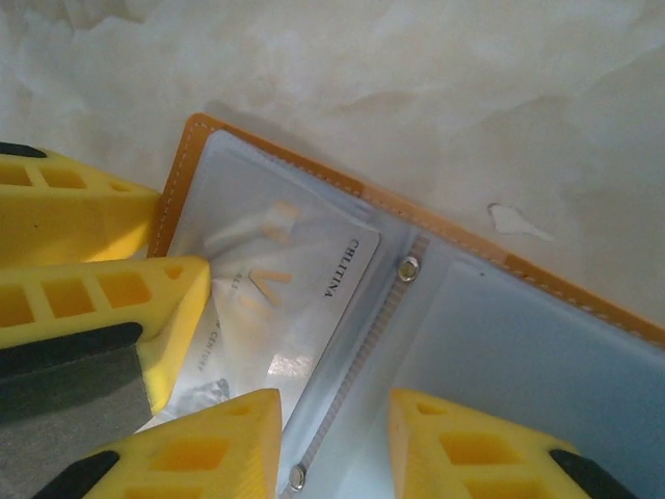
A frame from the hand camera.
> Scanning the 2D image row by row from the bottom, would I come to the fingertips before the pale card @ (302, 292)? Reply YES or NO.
YES
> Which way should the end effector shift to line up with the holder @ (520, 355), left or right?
right
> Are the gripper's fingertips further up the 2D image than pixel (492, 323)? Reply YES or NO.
NO
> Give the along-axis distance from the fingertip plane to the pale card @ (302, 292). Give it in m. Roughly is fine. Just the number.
0.03
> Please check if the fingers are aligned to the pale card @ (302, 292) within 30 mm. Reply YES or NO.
YES
